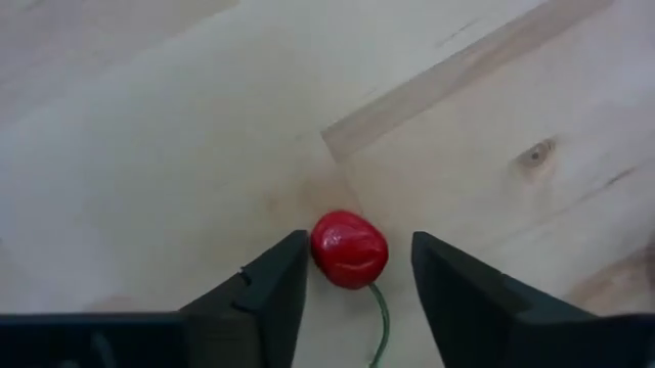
Estimate the red cherry at (349, 243)'s real width, not how big it looks in the image. (Unit: centimetres) Number only.
2.4
Which has more distance from the camera: the red cherry at (349, 243) or the stem at (376, 291)?
stem
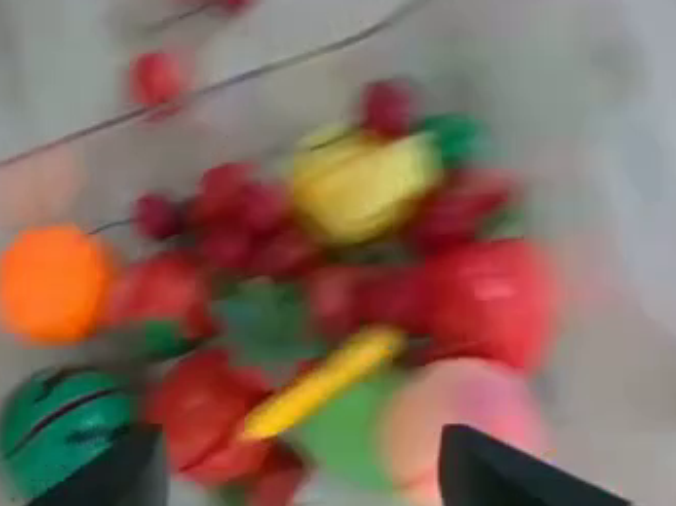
Which has more distance from the camera: the red berry at (387, 97) or the red cherry at (159, 73)?
red cherry
